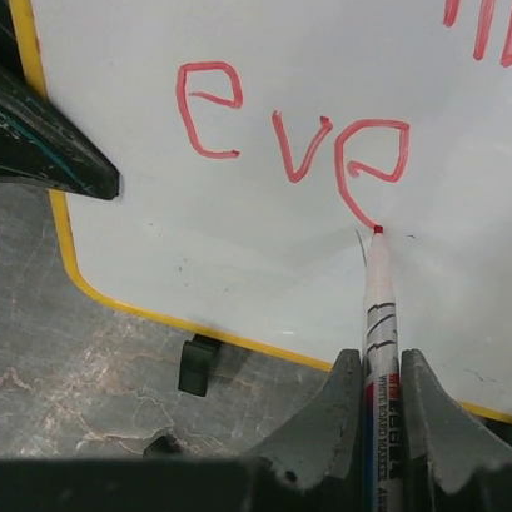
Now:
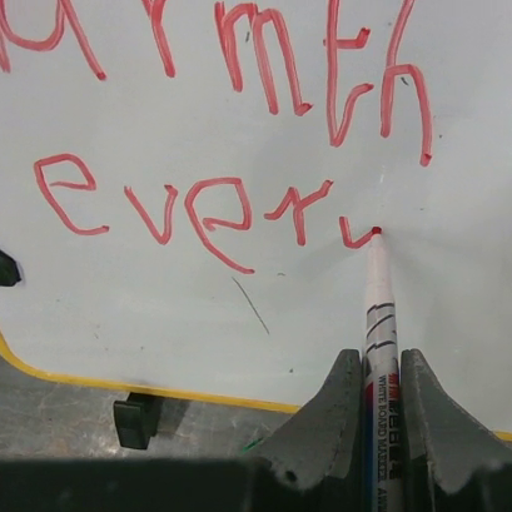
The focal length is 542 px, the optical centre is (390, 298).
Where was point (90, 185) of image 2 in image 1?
[236, 103]
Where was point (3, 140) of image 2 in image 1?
[151, 40]
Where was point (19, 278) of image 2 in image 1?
[117, 193]
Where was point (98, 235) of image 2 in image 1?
[223, 160]
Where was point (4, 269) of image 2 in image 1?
[108, 180]
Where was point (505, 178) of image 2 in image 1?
out of view
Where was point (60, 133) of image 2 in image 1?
[222, 42]
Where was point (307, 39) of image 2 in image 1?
out of view
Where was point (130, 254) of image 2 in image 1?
[253, 189]
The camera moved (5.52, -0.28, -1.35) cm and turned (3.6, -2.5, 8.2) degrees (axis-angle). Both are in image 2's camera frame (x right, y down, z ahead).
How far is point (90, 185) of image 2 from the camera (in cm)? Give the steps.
Same point in image 1: (236, 103)
Lens distortion: small
Without the rotation = (236, 103) rotated by (-3.6, 2.5, -8.2) degrees = (241, 164)
Shift in x = 241 - 90 = 151 px
Pixels from centre = 241 - 390 = -149 px
Depth = (focal length * move right - pixels from centre * move ahead) / shift = (542 * 5.52 - (-149) * (-1.35)) / 151 = (2991.84 - 201.15) / 151 = 2790.69 / 151 = 18.5 cm
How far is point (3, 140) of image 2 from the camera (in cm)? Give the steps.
Same point in image 1: (151, 40)
Lens distortion: too large to triangulate
Estimated depth ≈ 17.3 cm
